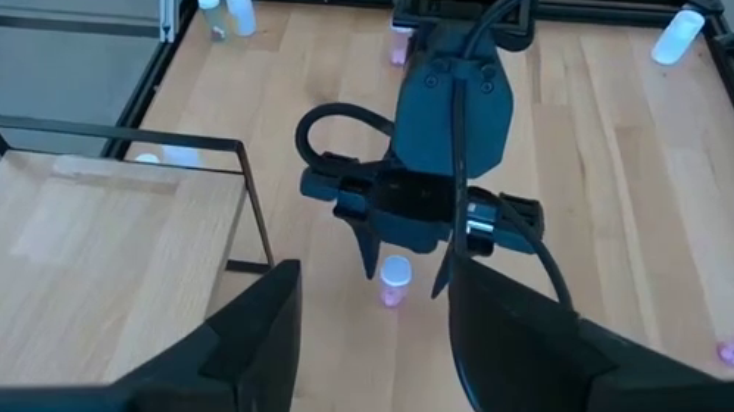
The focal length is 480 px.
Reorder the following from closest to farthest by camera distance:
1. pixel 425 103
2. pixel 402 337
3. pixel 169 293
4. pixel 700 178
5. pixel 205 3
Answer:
pixel 425 103, pixel 169 293, pixel 402 337, pixel 700 178, pixel 205 3

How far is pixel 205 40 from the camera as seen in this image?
652 millimetres

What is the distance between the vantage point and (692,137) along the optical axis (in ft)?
1.882

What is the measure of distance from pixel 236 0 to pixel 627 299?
22.72 inches

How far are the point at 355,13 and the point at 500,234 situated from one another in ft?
1.559

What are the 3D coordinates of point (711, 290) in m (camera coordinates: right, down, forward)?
(0.326, 0.080, 0.469)

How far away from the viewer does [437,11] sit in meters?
0.276

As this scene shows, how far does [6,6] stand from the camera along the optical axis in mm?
1969

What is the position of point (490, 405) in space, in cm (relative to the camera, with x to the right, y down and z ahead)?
(2.3, 3.7, 9.1)

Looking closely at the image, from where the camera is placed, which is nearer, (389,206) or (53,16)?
(389,206)

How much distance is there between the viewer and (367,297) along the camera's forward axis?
0.453 m

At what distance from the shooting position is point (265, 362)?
2.72 inches

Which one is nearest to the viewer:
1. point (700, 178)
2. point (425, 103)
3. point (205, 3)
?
point (425, 103)

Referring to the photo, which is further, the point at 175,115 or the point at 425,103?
the point at 175,115

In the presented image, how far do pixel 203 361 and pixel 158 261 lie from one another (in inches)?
10.86

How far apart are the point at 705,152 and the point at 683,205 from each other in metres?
0.089

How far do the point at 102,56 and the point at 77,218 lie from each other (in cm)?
180.3

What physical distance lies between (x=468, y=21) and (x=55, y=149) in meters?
0.329

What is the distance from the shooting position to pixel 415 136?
25.7 centimetres

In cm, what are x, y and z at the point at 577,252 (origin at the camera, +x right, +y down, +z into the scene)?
(20.9, 4.6, 48.7)

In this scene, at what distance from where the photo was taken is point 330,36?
66.0cm

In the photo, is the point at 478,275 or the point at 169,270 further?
the point at 169,270

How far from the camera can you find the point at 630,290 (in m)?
0.466
